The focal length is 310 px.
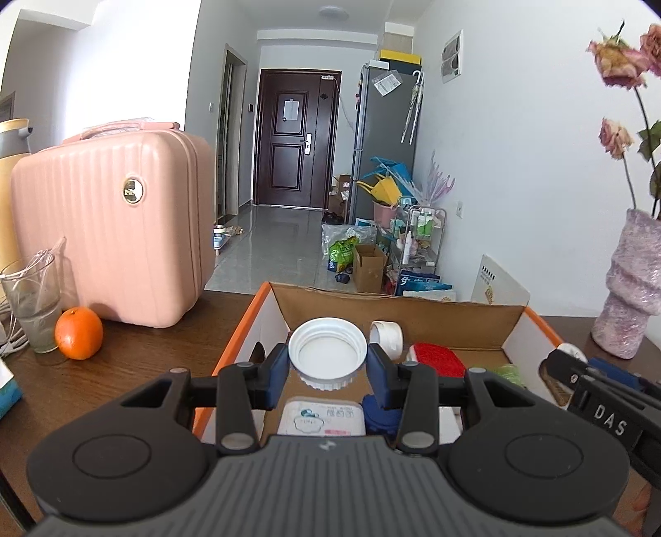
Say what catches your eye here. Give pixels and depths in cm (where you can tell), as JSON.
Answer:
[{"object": "white packet", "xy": [322, 417], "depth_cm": 20.4}, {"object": "tape roll", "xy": [386, 333], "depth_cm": 31.4}, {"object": "white screw lid", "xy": [327, 352], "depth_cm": 13.9}, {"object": "red brush", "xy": [438, 358]}, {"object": "glass cup", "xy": [31, 302]}, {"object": "pink suitcase", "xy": [112, 231], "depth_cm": 27.2}]

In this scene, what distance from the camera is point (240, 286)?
213.0 cm

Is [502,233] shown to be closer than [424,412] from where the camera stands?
No

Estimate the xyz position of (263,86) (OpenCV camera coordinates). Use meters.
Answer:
(-0.953, -2.719, 3.806)

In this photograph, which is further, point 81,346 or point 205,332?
point 205,332

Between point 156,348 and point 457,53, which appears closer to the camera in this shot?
point 156,348

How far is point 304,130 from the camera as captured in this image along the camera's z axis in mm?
4078

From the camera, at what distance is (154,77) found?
188.3 cm

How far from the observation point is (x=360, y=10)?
252.0 cm

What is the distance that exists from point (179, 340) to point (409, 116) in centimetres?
277.3

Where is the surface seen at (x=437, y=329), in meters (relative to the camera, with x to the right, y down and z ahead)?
(0.130, 0.066, 0.352)

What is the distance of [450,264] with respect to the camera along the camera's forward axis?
170.7 cm

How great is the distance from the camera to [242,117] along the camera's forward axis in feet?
11.42

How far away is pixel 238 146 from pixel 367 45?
2.29 m

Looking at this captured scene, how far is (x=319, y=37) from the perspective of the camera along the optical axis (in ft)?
10.84

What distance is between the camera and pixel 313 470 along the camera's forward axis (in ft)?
0.17

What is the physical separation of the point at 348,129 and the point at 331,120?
27.6cm

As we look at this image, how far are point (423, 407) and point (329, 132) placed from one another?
4.52 metres
